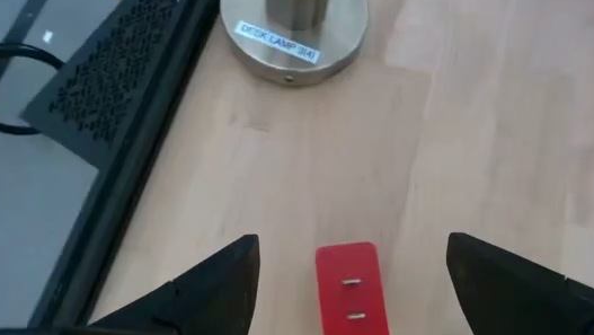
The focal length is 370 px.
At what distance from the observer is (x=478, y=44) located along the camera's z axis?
243 mm

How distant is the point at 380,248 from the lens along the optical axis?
20.6 centimetres

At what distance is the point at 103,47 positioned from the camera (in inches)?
23.82

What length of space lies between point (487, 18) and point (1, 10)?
1.726 metres

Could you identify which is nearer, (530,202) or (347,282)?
(347,282)

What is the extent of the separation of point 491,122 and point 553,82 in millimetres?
52

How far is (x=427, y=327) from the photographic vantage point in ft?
0.625

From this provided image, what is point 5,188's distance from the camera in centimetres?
117.9

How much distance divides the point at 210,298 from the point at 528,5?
289 millimetres

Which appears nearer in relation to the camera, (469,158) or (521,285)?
(521,285)

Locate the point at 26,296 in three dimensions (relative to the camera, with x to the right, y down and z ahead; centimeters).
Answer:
(-77.5, 37.0, 107.0)

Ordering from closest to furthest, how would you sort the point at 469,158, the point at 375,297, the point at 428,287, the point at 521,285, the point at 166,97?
the point at 521,285
the point at 375,297
the point at 428,287
the point at 469,158
the point at 166,97

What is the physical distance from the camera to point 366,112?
23.4 cm

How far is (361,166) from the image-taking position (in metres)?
0.223

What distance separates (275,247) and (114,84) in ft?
1.603

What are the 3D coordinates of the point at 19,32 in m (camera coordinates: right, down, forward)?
(-0.984, -0.480, 1.366)

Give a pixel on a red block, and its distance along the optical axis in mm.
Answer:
[352, 297], 148 mm

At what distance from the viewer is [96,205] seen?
0.213 m

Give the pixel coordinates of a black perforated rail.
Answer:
(114, 78)
